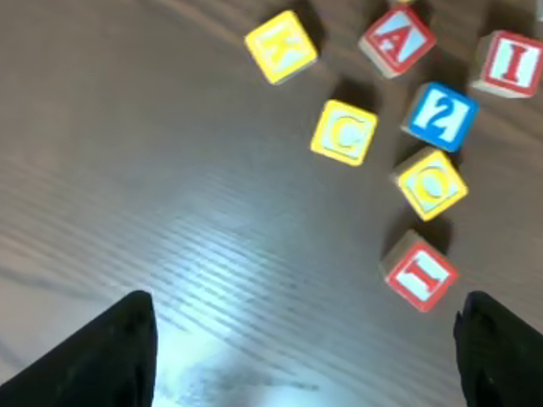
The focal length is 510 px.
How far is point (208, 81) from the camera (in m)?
0.31
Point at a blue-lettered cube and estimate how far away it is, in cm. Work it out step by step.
Pixel: (442, 112)
Opposite edges: (413, 103), (467, 130)
Size in the image = sqrt((467 - 413)^2 + (130 - 103)^2) = 60 px
Physical size ≈ 3.3 cm
Depth = focal length * physical size / size in the image = 510 * 3.3 / 60 = 28.1 cm
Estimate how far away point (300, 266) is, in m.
0.31
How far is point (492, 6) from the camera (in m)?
0.30
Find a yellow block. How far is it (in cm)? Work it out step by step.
Pixel: (280, 47)
Opposite edges: (267, 23), (296, 72)
Size in the image = sqrt((296 - 267)^2 + (72 - 23)^2) = 57 px
Physical size ≈ 3.1 cm
Depth = focal length * physical size / size in the image = 510 * 3.1 / 57 = 27.7 cm
